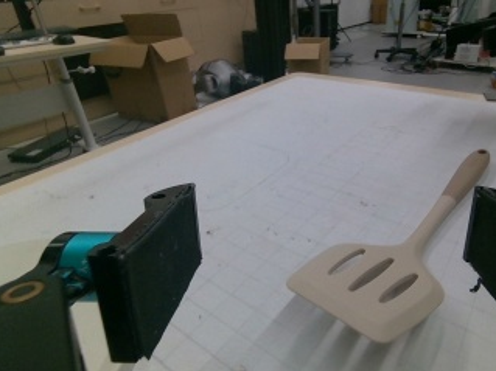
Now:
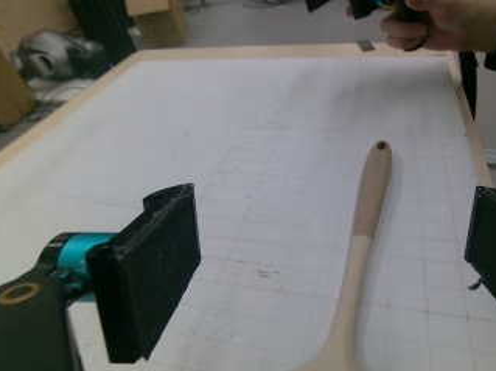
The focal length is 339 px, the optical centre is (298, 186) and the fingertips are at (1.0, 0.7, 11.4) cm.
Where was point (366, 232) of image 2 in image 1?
[452, 196]
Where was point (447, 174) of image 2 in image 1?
out of view
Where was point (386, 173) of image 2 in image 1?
[481, 169]
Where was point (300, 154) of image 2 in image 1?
[411, 149]
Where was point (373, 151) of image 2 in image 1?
[474, 153]
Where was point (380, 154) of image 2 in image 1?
[479, 156]
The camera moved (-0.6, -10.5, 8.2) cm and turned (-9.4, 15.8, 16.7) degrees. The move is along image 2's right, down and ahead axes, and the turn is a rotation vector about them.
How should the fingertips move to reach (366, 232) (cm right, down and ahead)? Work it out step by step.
Match in image 1: (452, 196)
Lens distortion: small
With the camera's turn undone = (452, 196) rotated by (9.4, -15.8, -16.7) degrees = (341, 113)
Disparity in y = 113 − 232 = -119 px
Pixels from centre = 113 − 186 = -73 px
Depth = (focal length × move down − pixels from centre × move ahead) ÷ disparity = (339 × (-10.5) − (-73) × 8.2) ÷ (-119) = (-3559.5 − (-598.6)) ÷ (-119) = -2960.9 ÷ (-119) = 24.9 cm
Right of the camera = (x − centre x) × depth ÷ focal length = (366 − 298) × 24.9 ÷ 339 = 5.0 cm
Down from the camera = (y − centre y) × depth ÷ focal length = (232 − 186) × 24.9 ÷ 339 = 3.4 cm
From the fingertips = (right, down, depth) − fingertips = (5.0, 3.4, 24.9) − (1.0, 0.7, 11.4) = (4.0, 2.7, 13.5) cm
Between the fingers? no
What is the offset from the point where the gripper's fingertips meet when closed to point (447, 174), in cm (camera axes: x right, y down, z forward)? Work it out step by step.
Match in image 1: out of view, so can't triangulate
Depth by eye ≈ 30.1 cm
Right of the camera = (x − centre x) × depth ÷ focal length = (447 − 298) × 30.1 ÷ 339 = 13.2 cm
Down from the camera = (y − centre y) × depth ÷ focal length = (174 − 186) × 30.1 ÷ 339 = -1.1 cm
From the fingertips = (right, down, depth) − fingertips = (13.2, -1.1, 30.1) − (1.0, 0.7, 11.4) = (12.2, -1.8, 18.7) cm
Between the fingers? no
